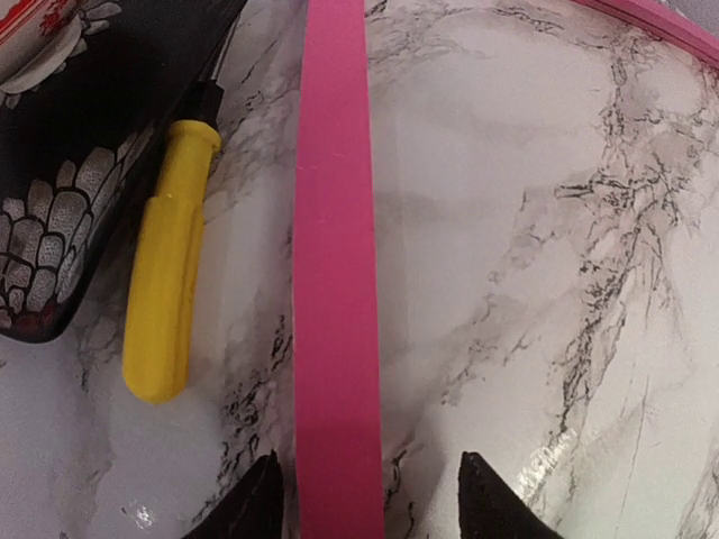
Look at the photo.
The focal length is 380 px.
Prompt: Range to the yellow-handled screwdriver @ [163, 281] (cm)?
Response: 9cm.

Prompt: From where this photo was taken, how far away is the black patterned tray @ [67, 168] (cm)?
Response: 10cm.

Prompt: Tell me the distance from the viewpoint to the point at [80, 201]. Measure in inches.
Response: 4in.

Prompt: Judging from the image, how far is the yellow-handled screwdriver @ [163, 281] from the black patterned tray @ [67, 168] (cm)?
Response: 6cm.

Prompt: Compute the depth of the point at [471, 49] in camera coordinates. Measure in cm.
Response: 14cm.

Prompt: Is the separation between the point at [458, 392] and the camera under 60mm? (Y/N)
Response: N.

